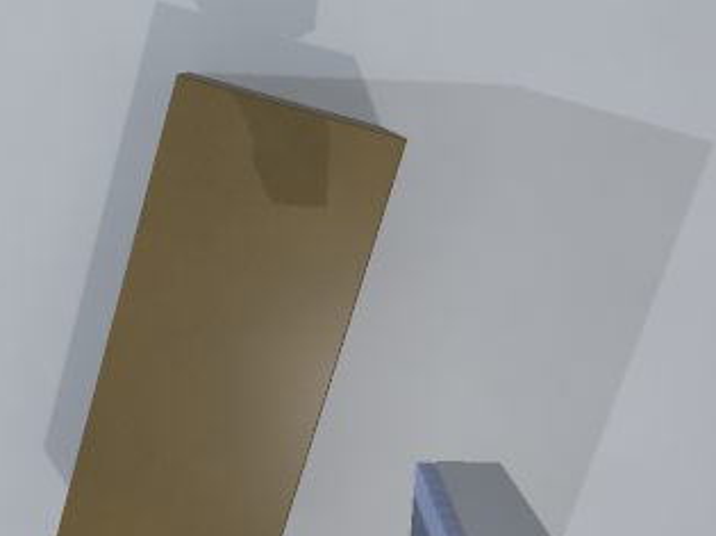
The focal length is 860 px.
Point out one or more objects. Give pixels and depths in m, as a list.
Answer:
- block (221,348): 0.179 m

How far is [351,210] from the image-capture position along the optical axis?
0.175 meters

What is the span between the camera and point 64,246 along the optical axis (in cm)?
20.5

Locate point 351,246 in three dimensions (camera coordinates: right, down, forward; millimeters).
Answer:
(-2, -4, 177)

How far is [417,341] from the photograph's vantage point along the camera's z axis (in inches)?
8.72

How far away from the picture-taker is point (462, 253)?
21.7 centimetres

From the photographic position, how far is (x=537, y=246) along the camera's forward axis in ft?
0.720

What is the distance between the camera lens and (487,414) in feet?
0.749

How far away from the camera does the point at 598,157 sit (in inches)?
8.50

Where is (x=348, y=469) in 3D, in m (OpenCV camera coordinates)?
(-0.003, 0.052, 0.228)

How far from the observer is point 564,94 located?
21.1cm
